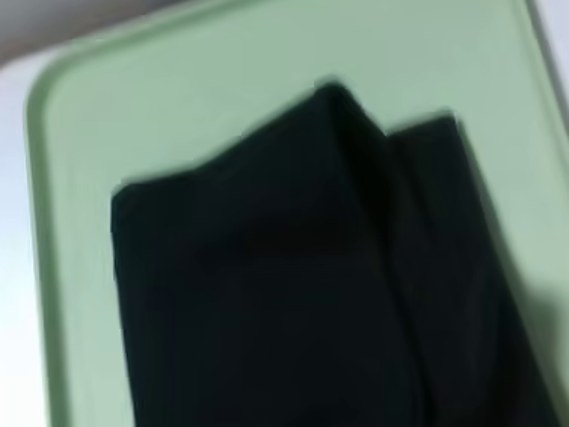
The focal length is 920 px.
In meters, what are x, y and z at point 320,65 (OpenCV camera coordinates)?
(0.018, -0.075, 0.467)

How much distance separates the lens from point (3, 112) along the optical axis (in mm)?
527

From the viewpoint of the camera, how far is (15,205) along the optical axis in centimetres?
50.5

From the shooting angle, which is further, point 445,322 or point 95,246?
point 95,246

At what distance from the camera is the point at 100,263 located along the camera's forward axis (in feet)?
1.563

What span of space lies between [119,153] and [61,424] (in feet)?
0.474

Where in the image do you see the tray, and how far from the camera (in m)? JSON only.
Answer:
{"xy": [212, 73], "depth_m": 0.487}

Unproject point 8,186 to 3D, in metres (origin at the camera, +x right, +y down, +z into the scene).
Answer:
(-0.155, -0.015, 0.511)

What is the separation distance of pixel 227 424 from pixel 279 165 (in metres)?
0.114

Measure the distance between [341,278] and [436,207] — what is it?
5.4 cm

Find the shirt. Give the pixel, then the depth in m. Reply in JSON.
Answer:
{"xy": [317, 344], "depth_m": 0.377}

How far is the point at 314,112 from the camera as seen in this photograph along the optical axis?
0.406 m

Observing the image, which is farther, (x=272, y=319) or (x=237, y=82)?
(x=237, y=82)

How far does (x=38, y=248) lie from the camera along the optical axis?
484 mm

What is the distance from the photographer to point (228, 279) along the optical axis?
39.9 cm

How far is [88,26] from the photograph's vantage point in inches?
21.09

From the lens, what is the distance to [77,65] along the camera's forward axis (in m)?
0.519

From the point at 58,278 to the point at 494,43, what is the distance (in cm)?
25.1
